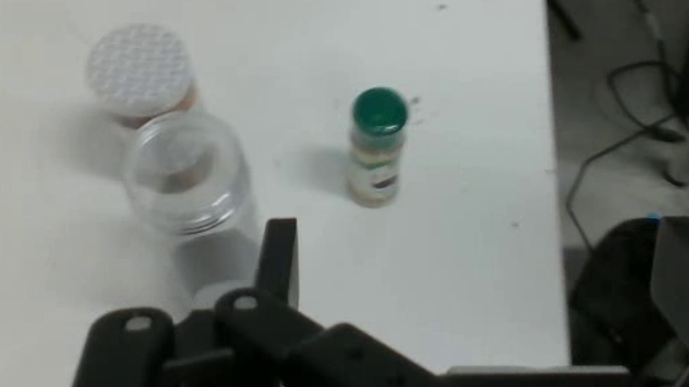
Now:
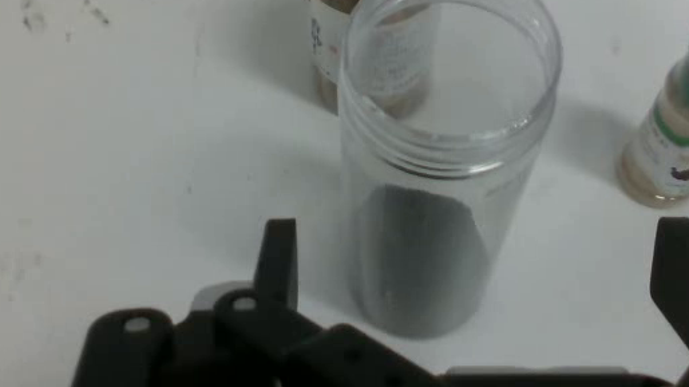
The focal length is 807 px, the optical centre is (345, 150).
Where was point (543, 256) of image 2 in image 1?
[307, 256]
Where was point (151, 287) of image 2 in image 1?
[41, 341]
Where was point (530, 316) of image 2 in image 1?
[303, 298]
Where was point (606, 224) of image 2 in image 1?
[345, 226]
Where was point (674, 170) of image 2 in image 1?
[373, 184]
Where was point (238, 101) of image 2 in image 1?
[79, 195]
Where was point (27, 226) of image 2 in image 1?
out of view
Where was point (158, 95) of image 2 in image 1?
[18, 204]
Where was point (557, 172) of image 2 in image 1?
[309, 198]
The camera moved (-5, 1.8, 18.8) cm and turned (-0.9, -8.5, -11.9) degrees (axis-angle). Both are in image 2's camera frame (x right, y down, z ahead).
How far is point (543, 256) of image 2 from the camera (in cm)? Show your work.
Same point in image 1: (307, 256)
Lens distortion: small
With the camera's turn undone = (307, 256) rotated by (0.9, 8.5, 11.9) degrees = (406, 246)
Shift in x = 406 - 543 = -137 px
Pixels from centre = 406 - 345 = 61 px
Depth = (focal length · move right - pixels from centre · move ahead) / shift = (807 · (-5) - 61 · 18.8) / (-137) = (-4035 - 1146.8) / (-137) = -5181.8 / (-137) = 37.8 cm
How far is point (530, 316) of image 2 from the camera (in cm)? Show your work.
Same point in image 1: (303, 298)
Lens distortion: small
With the camera's turn undone = (303, 298) rotated by (0.9, 8.5, 11.9) degrees = (394, 286)
Shift in x = 394 - 530 = -136 px
Pixels from centre = 394 - 345 = 49 px
Depth = (focal length · move right - pixels from centre · move ahead) / shift = (807 · (-5) - 49 · 18.8) / (-136) = (-4035 - 921.2) / (-136) = -4956.2 / (-136) = 36.4 cm
